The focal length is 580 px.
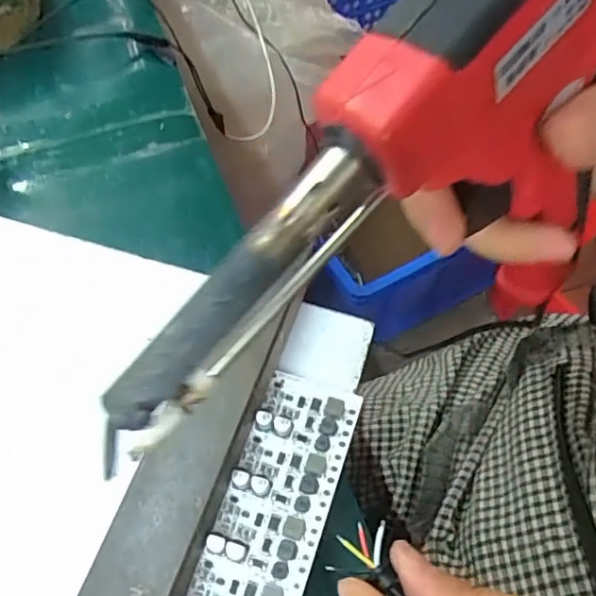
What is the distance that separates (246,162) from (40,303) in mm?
462

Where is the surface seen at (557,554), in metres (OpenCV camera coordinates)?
(0.123, 0.122, 0.264)

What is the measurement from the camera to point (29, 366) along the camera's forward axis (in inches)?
9.21

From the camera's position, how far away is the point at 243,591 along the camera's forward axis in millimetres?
182

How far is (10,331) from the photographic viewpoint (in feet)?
0.79

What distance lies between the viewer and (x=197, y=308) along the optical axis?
138mm

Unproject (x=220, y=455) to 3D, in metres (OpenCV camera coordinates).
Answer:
(-0.027, 0.055, 0.194)

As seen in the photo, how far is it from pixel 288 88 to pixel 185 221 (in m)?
0.49

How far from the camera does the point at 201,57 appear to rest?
63.2 centimetres

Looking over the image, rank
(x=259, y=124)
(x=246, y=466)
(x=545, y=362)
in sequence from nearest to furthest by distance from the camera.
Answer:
1. (x=246, y=466)
2. (x=545, y=362)
3. (x=259, y=124)

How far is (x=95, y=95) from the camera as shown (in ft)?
1.17

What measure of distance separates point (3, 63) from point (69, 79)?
4.3cm

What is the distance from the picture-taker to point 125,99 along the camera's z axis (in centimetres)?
35.6

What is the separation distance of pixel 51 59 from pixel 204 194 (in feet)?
0.46

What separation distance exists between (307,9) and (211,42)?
17.2cm

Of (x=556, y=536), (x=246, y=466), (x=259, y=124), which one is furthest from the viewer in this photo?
(x=259, y=124)

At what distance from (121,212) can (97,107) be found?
0.08 metres

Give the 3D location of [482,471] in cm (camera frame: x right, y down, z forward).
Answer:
(10.8, 10.2, 33.2)

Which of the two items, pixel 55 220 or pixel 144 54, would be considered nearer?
pixel 55 220

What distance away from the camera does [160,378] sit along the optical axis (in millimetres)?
137

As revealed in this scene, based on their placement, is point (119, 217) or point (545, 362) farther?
point (545, 362)

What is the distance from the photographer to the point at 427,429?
356mm

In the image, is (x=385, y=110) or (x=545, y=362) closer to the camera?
(x=385, y=110)
